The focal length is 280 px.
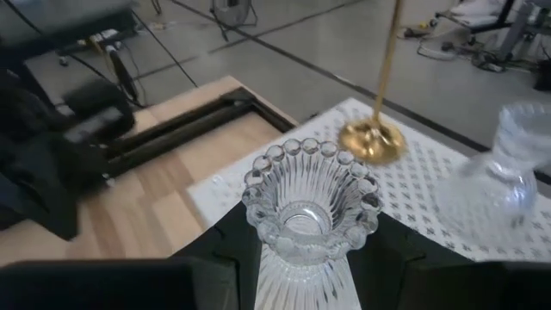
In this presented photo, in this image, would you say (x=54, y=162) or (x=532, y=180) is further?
(x=54, y=162)

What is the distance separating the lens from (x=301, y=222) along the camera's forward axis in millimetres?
99

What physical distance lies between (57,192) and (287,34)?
304.2 cm

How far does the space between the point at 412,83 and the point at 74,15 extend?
205.8cm

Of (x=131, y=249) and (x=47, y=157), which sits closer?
(x=47, y=157)

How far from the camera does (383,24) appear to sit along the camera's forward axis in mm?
2932

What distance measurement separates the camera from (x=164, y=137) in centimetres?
54.4

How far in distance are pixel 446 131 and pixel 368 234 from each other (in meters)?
1.908

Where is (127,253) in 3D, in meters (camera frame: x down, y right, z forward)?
(0.133, -0.205, 0.384)

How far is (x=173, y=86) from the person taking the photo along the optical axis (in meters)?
2.331

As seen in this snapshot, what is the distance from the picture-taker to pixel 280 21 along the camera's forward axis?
322.6cm

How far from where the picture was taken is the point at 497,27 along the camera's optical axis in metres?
2.414

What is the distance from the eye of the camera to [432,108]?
1.844m

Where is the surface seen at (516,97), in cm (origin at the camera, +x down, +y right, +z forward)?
(-40.3, 162.8, 187.7)

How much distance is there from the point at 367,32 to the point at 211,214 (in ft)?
10.041

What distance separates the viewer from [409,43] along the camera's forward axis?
2.570 metres

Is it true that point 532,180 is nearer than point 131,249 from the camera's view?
Yes
